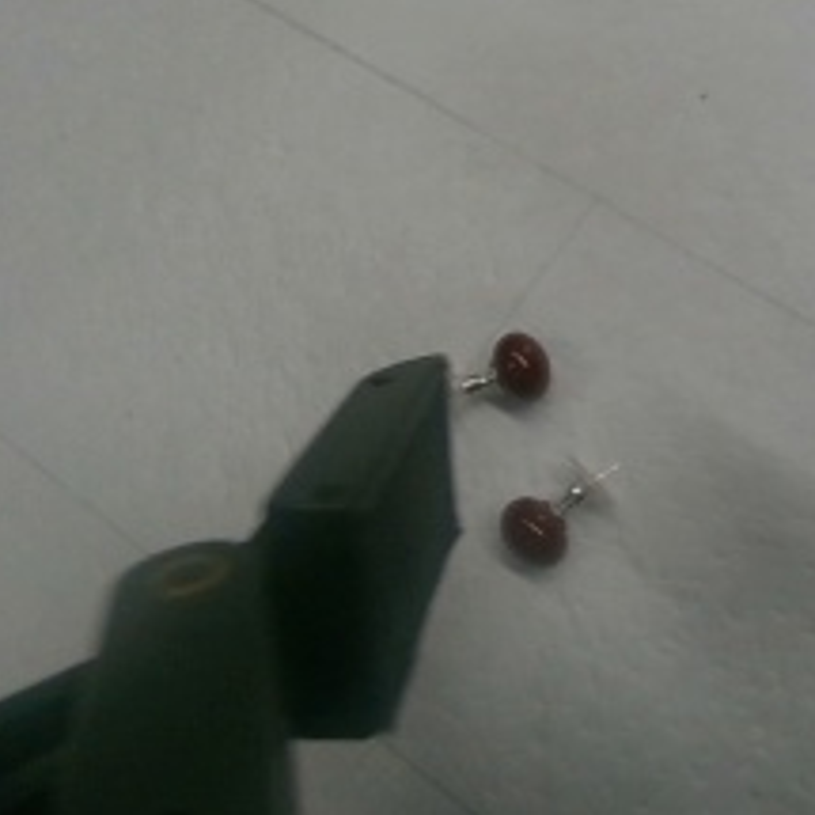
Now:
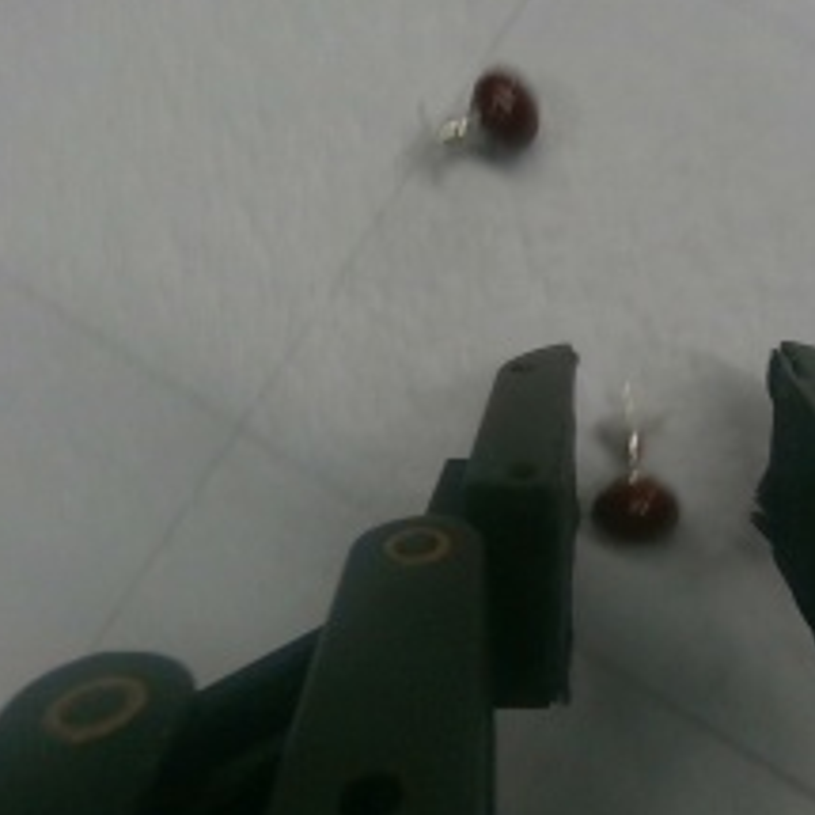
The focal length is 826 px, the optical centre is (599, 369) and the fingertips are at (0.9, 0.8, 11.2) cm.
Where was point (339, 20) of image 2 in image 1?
[383, 279]
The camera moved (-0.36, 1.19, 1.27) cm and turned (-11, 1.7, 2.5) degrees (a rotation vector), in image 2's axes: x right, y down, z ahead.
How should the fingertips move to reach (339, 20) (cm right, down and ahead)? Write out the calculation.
Match in image 1: (383, 279)
Lens distortion: small
Corrected for the turn = (383, 279) rotated by (11, -1.7, -2.5) degrees = (340, 122)
Disparity in y = 122 - 20 = 102 px
Pixels from centre = 122 - 369 = -247 px
Depth = (focal length × move down - pixels from centre × move ahead) / disparity = (826 × 1.19 - (-247) × 1.27) / 102 = (982.94 - (-313.69)) / 102 = 1296.63 / 102 = 12.7 cm
Right of the camera = (x - centre x) × depth / focal length = (339 - 599) × 12.7 / 826 = -4.0 cm
Down from the camera = (y - centre y) × depth / focal length = (20 - 369) × 12.7 / 826 = -5.4 cm
Offset = (right, down, depth) - fingertips = (-4.0, -5.4, 12.7) - (0.9, 0.8, 11.2) = (-4.9, -6.2, 1.5) cm
Would closing now pinch that exact spot? no
